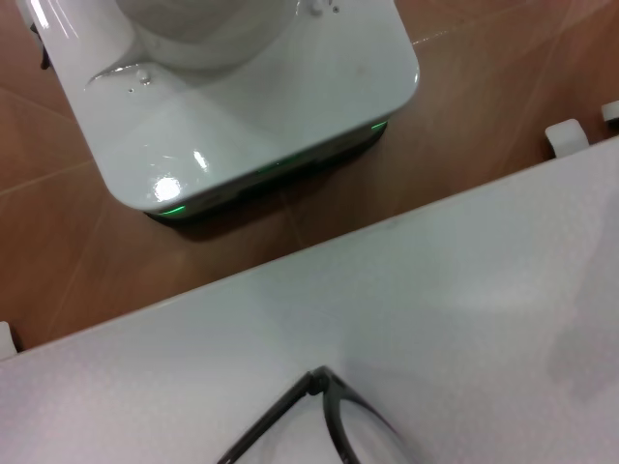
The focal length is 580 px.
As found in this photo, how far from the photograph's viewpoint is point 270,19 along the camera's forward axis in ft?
1.853

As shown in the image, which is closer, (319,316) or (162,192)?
(319,316)

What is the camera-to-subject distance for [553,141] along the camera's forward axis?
79.4 centimetres

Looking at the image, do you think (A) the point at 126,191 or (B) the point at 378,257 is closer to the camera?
(B) the point at 378,257

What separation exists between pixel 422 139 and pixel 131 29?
40.2 centimetres

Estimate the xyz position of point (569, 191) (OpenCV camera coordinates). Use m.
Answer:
(0.086, -0.014, 0.201)

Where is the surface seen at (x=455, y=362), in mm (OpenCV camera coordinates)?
(47, 44, 200)

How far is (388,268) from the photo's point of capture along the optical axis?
19.7 cm

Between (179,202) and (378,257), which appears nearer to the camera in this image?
(378,257)

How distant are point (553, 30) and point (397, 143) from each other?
27.3 cm

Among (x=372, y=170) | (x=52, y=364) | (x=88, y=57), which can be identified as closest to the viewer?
(x=52, y=364)

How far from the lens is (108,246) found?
71.9cm

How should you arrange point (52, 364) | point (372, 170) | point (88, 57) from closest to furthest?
point (52, 364), point (88, 57), point (372, 170)

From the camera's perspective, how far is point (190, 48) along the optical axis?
555 millimetres

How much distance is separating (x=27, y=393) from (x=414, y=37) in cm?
71.9

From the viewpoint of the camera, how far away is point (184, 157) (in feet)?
1.932

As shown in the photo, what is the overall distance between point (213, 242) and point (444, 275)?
56.6 cm

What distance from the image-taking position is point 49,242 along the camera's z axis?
2.334ft

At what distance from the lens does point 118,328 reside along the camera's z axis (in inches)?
7.42

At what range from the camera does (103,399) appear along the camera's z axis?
0.189 metres

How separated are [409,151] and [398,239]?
61.3cm

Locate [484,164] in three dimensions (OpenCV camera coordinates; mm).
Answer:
(229, -94, 804)

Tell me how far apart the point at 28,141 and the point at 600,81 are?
2.493 ft
